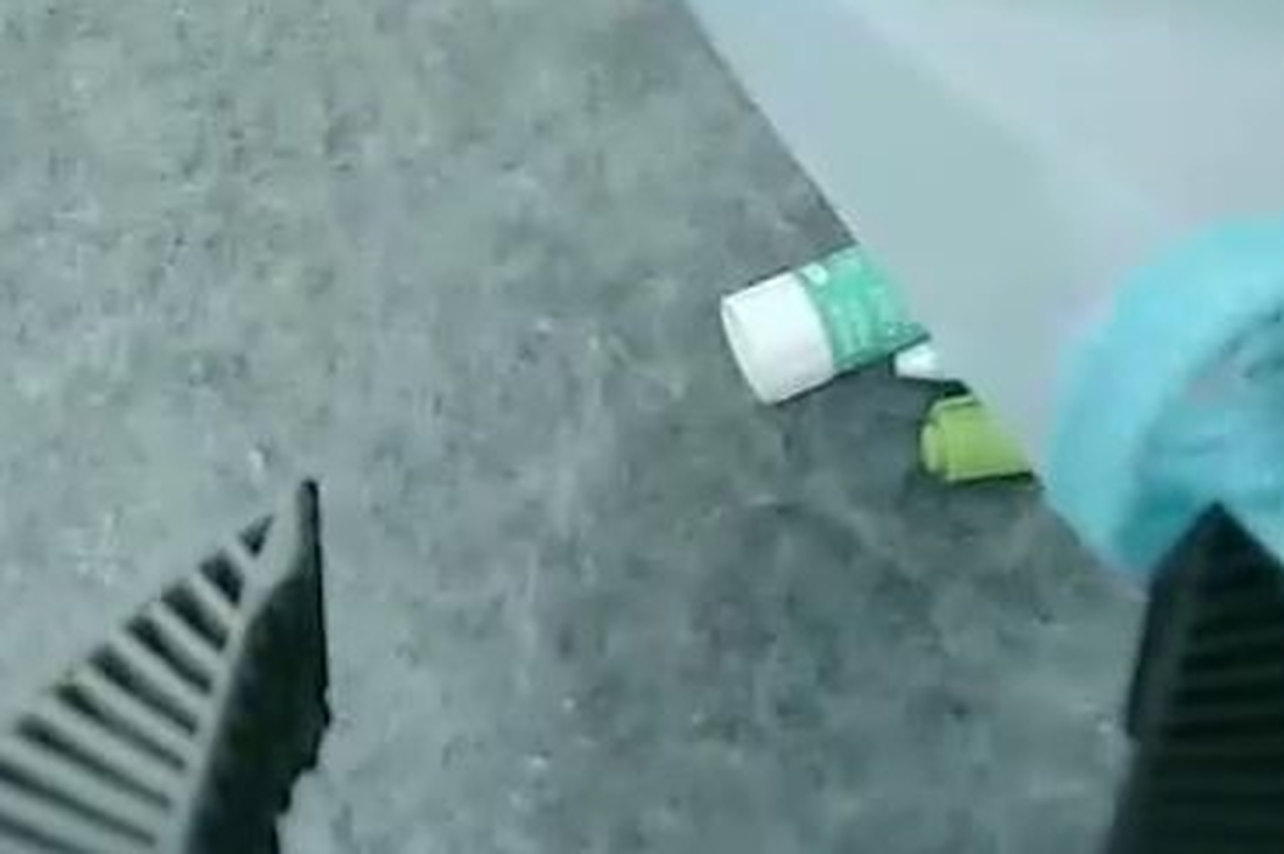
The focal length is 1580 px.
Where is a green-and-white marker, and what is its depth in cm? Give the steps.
Pixel: (820, 320)
Edges: (796, 270), (840, 373)
Size in the image = √((840 − 796)² + (373 − 270)²) = 112 px
True size ≈ 1.8 cm
Depth = focal length × true size ÷ size in the image = 1580 × 1.8 ÷ 112 = 25.4 cm
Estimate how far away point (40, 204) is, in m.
0.297
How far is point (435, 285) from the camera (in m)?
0.278
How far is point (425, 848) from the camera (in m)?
0.239
